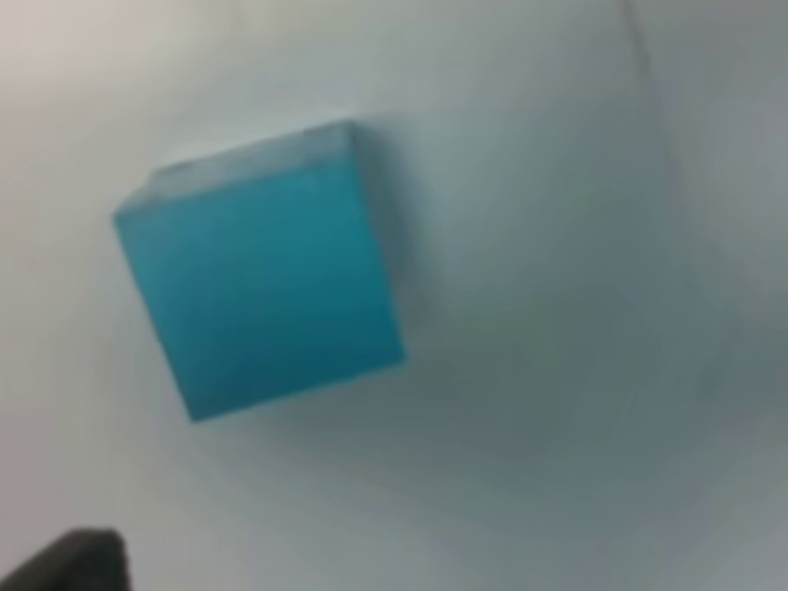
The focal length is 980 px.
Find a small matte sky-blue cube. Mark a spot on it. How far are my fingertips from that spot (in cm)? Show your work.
Where the fingertips would meet: at (482, 562), depth ≈ 12.0 cm
Small matte sky-blue cube: at (252, 251), depth ≈ 16.3 cm
Ahead = object depth − fingertip depth = 16.3 − 12.0 = 4.3 cm
Right of the fingertips ≈ -3.7 cm
Down from the fingertips ≈ -4.1 cm
Total distance = √(ahead² + right² + down²) = √(4.3² + (-3.7)² + (-4.1)²) = 7.0 cm
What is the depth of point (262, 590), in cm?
21.4
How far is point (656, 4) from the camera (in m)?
0.19
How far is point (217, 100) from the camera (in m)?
0.18
